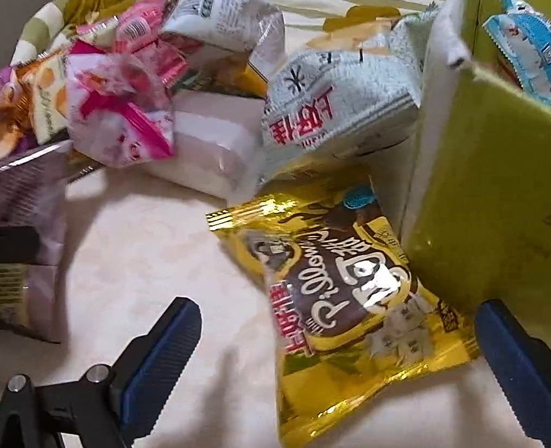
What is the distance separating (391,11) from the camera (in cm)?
66.3

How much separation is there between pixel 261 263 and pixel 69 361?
0.133m

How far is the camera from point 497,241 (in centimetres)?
8.0

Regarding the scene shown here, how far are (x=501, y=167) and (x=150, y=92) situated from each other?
18.3 cm

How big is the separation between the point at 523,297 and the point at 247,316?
126 mm

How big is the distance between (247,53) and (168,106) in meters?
0.072

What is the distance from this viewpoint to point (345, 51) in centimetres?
13.9

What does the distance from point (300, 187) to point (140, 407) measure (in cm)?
12.7

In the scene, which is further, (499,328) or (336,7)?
(336,7)

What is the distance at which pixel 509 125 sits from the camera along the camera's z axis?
54 millimetres

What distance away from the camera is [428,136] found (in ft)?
0.269

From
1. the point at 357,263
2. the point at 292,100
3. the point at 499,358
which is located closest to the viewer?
the point at 499,358

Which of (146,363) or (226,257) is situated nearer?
(146,363)

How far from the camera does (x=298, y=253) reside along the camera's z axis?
0.143 m

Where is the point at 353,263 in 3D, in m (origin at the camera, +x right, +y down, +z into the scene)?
(0.031, 0.016, 0.130)

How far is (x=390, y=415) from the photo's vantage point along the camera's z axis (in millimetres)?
143

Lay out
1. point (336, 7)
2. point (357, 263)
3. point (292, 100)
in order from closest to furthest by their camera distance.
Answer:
point (357, 263), point (292, 100), point (336, 7)

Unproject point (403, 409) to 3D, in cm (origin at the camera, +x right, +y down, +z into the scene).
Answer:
(6.1, 9.7, 14.3)

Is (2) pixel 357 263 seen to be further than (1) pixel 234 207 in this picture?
No

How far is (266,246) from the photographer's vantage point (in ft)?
0.501

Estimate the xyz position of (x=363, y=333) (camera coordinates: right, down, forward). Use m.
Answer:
(0.032, 0.041, 0.117)

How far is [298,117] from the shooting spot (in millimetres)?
157
